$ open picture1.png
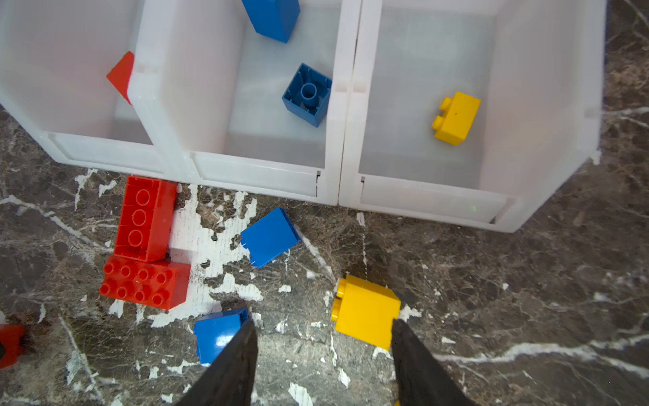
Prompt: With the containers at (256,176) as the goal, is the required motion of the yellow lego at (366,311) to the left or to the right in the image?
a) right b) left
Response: b

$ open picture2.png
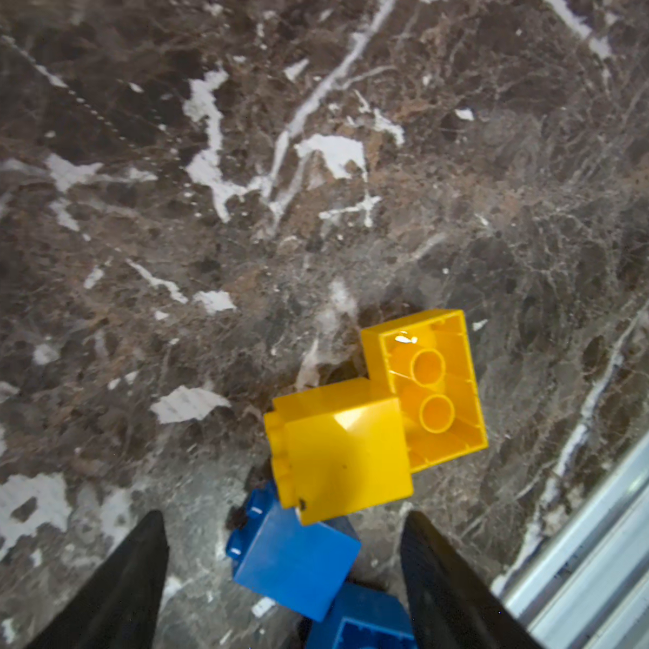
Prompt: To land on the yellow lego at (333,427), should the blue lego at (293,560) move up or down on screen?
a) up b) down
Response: a

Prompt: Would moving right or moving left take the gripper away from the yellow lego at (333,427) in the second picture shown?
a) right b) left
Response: b

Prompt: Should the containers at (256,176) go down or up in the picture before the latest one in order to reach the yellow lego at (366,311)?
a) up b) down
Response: b

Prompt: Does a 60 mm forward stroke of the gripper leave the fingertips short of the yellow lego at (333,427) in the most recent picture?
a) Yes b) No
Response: b

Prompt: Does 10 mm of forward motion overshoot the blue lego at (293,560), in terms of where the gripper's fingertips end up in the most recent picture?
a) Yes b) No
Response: b

